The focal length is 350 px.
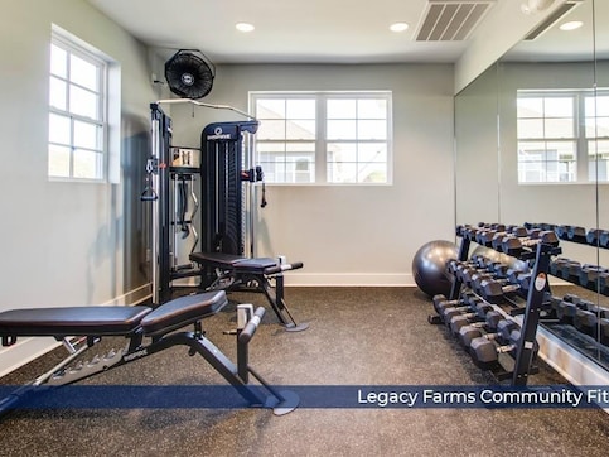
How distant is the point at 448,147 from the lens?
432 cm

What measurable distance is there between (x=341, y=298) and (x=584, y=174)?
2558mm

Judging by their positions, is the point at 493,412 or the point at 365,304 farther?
the point at 365,304

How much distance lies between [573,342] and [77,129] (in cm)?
419

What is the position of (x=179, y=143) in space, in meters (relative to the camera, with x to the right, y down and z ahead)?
(-1.56, -1.08, 4.57)

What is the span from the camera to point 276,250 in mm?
4563

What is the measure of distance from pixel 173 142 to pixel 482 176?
147 inches

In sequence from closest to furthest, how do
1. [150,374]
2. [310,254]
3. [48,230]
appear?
[150,374], [48,230], [310,254]

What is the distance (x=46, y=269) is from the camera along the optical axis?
2781 mm

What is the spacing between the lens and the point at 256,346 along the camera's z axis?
270 cm

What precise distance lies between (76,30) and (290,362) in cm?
320

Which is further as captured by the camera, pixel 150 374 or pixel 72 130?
pixel 72 130

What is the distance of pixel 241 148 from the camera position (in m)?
4.05

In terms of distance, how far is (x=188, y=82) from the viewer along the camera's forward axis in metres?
4.04

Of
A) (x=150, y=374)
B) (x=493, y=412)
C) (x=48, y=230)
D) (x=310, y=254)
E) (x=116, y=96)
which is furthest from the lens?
(x=310, y=254)

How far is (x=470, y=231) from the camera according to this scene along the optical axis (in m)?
2.70

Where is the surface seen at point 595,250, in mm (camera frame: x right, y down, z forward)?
(1862, 141, 2051)

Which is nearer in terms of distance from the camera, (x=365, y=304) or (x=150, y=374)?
(x=150, y=374)

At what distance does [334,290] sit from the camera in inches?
168

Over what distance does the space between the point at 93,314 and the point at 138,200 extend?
2.34 metres

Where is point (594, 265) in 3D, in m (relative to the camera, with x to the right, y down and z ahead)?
(1.85, 0.24, 2.04)

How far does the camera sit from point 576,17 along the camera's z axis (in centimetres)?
208

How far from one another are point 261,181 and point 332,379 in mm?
2539
